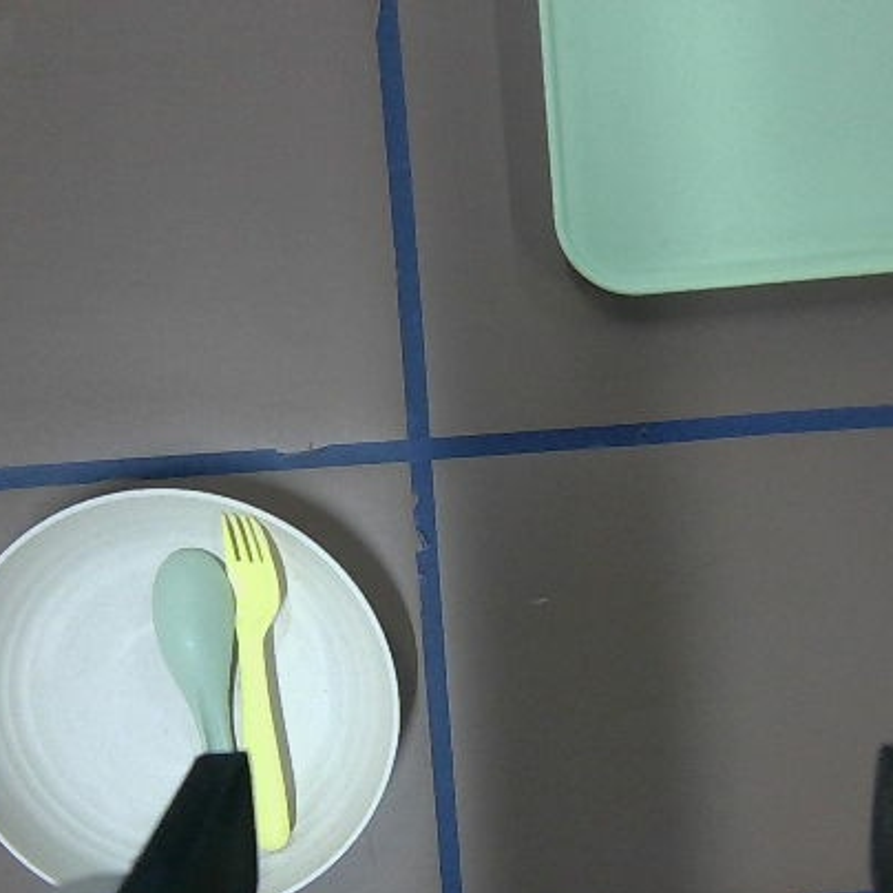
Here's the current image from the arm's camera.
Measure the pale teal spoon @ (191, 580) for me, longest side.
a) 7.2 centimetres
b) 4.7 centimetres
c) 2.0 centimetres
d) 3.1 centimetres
a
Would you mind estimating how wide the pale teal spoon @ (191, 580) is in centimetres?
3.0 centimetres
